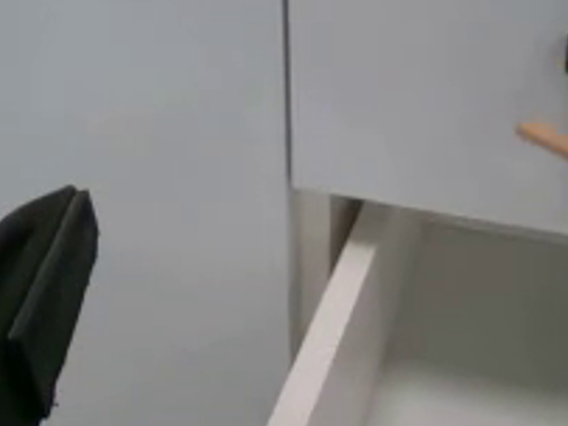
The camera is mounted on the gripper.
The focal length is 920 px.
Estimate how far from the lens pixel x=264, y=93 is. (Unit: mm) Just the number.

475

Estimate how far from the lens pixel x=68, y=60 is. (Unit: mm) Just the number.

501

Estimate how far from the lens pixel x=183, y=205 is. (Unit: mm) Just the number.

531

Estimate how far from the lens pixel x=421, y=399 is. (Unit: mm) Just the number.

599

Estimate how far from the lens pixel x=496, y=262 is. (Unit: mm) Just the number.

684

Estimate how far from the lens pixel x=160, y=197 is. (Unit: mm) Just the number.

534

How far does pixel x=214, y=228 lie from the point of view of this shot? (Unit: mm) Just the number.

533

